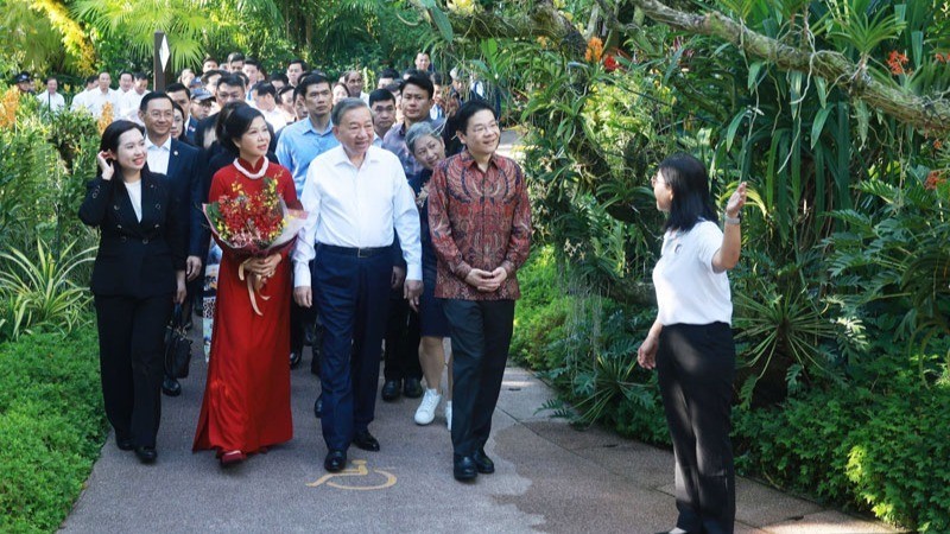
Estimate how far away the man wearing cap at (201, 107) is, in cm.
1303.1
